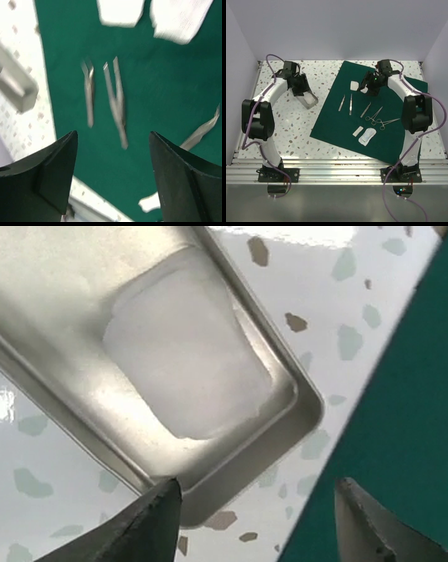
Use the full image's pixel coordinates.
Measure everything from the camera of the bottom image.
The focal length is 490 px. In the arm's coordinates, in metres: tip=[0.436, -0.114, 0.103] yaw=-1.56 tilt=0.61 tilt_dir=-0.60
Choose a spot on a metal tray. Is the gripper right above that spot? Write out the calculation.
Metal tray: at (303, 413)
Spot straight below the gripper: (200, 404)
Gap right in the picture ≈ 0.053 m
Gap up in the picture ≈ -0.013 m
Picture right, in the arm's axes = (cos(yaw), sin(yaw)) = (cos(-1.56), sin(-1.56)) = (0.011, -1.000)
Picture up, in the arm's axes = (-sin(yaw), cos(yaw)) = (1.000, 0.011)
Move = gap right · picture right + gap up · picture up = 0.053 · (0.011, -1.000) + (-0.013) · (1.000, 0.011) = (-0.012, -0.053) m
Target = tip + move = (0.436, -0.114) + (-0.012, -0.053) = (0.424, -0.167) m
Distance to move = √((-0.012)² + (-0.053)²) = 0.054 m
Lined up (within 0.02 m)? 0.054 ≥ 0.02, so no
